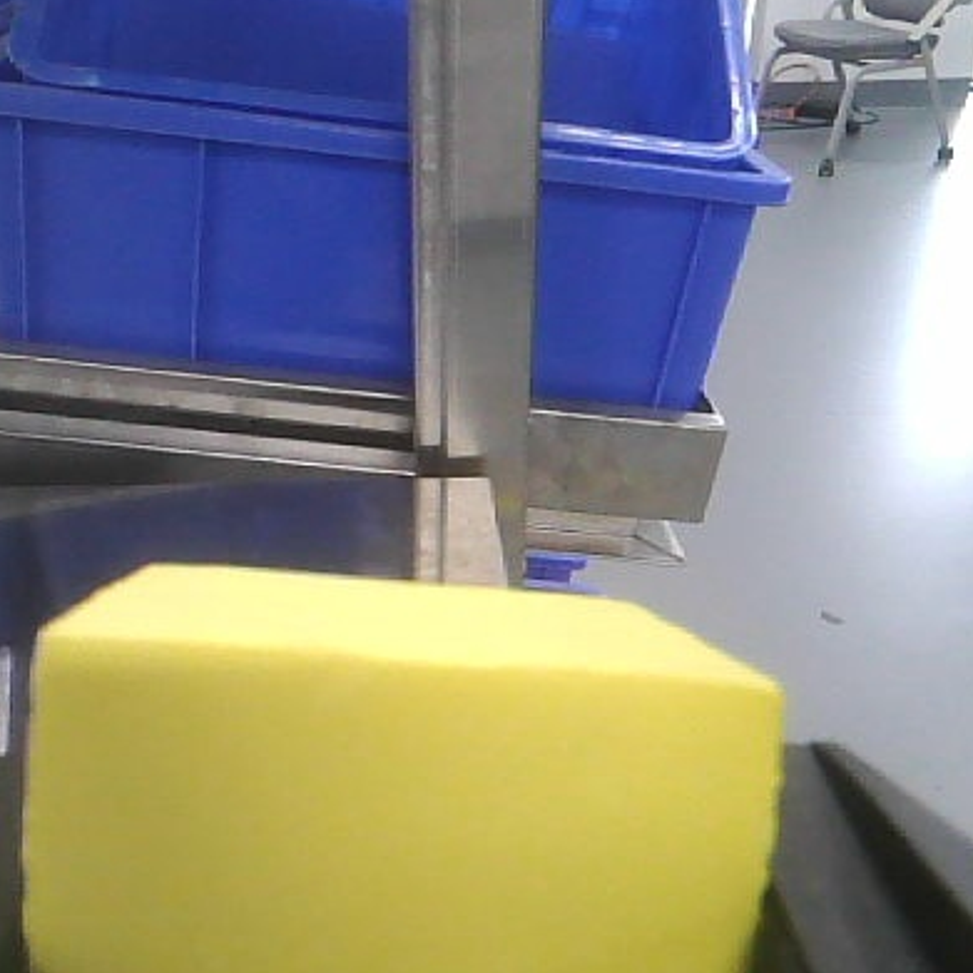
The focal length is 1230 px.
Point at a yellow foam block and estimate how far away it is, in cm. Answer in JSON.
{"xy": [391, 862], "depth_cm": 8.6}
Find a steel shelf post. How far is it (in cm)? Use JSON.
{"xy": [476, 240], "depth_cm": 61.8}
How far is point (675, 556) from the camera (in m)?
0.806
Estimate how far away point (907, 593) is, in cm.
185.2
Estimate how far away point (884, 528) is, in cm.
202.4
